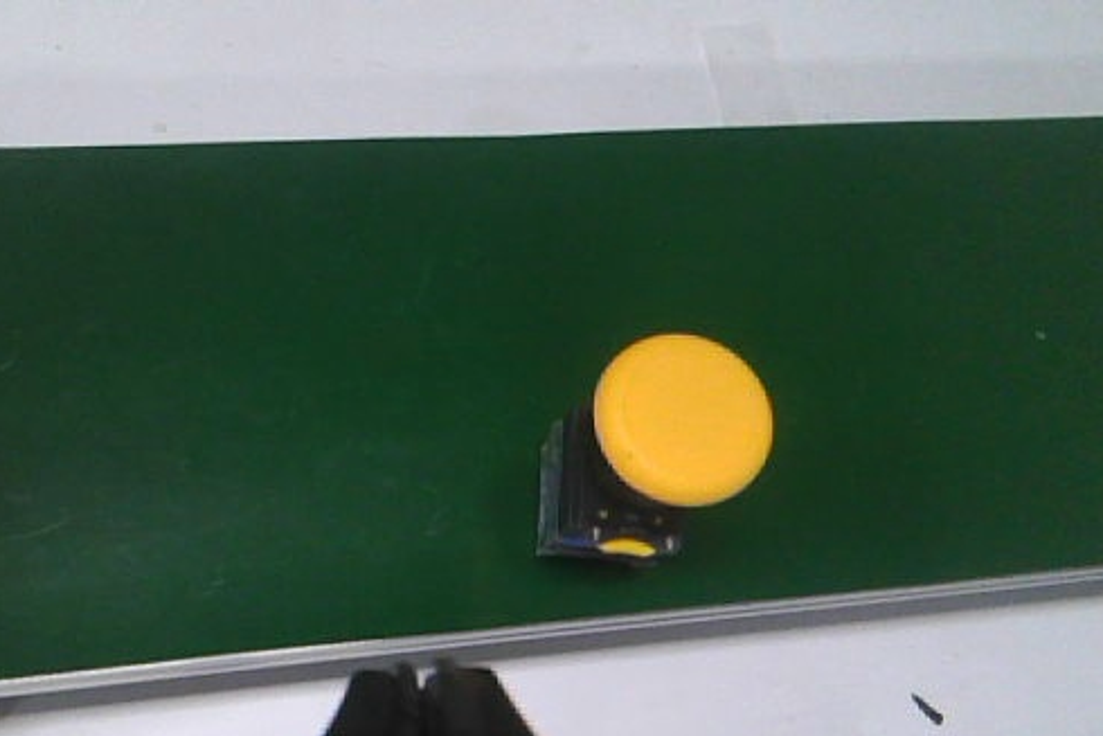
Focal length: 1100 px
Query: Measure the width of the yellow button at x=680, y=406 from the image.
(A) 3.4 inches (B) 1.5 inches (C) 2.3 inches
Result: (B)
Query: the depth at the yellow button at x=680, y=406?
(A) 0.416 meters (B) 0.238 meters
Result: (B)
